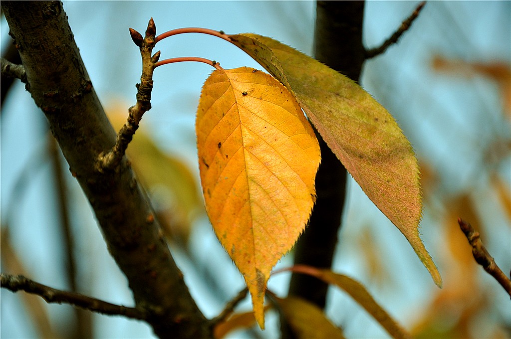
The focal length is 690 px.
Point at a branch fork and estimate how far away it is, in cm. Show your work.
Position in the image: (141, 99)
Endpoints: (112, 169), (153, 21)
Size in the image = sqrt((153 - 112)^2 + (169 - 21)^2) = 154 px
Physical size: about 5.1 cm
Depth = focal length * physical size / size in the image = 690 * 5.1 / 154 = 22.9 cm
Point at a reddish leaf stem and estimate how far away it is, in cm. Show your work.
Position in the image: (193, 31)
Endpoints: (154, 39), (228, 35)
Size in the image = sqrt((228 - 154)^2 + (39 - 35)^2) = 74 px
Physical size: about 2.6 cm
Depth = focal length * physical size / size in the image = 690 * 2.6 / 74 = 24.2 cm
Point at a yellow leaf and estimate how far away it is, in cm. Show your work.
Position in the image: (254, 169)
Endpoints: (246, 67), (262, 326)
Size in the image = sqrt((262 - 246)^2 + (326 - 67)^2) = 259 px
Physical size: about 8.4 cm
Depth = focal length * physical size / size in the image = 690 * 8.4 / 259 = 22.4 cm
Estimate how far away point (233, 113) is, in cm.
22.9
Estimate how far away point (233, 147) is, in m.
0.225
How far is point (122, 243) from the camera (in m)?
0.287
